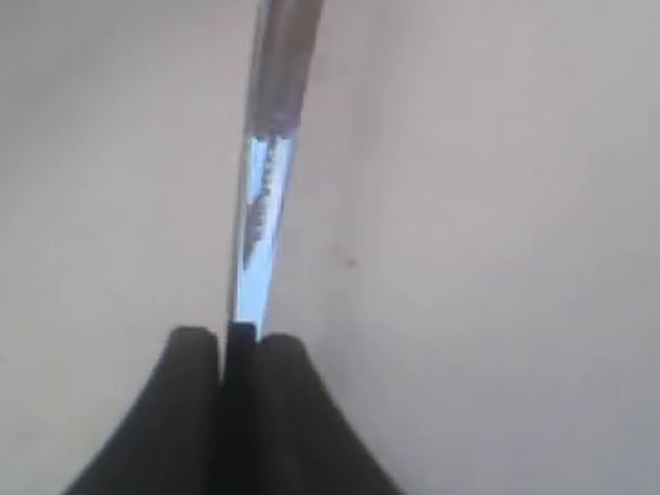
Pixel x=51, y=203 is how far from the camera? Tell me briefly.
About 14.5 cm from the camera.

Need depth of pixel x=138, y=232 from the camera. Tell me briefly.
Roughly 14.6 cm from the viewpoint.

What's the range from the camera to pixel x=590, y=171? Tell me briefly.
Depth: 15.5 cm.

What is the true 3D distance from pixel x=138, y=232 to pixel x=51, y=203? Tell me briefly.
1.5 cm or so.

